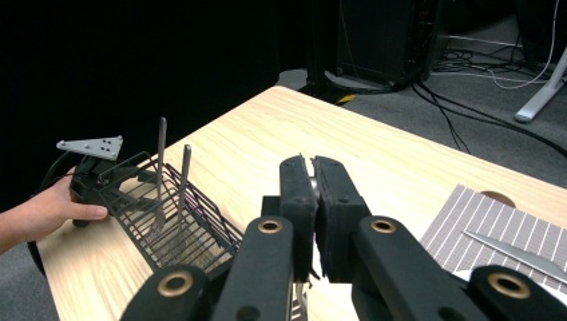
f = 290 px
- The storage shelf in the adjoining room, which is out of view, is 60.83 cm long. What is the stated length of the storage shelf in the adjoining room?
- 60.83 cm
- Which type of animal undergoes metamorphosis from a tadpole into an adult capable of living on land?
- A frog undergoes metamorphosis from a tadpole into an adult capable of living on land.
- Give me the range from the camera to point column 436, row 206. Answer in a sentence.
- That's 42.4 centimetres.
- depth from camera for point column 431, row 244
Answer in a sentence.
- The camera is 38.0 centimetres from point column 431, row 244.
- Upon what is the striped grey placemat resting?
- On the wooden table
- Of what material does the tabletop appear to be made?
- Light-coloured wood
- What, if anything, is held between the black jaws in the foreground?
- Nothing clearly visible
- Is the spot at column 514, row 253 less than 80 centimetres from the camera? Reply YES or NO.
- YES
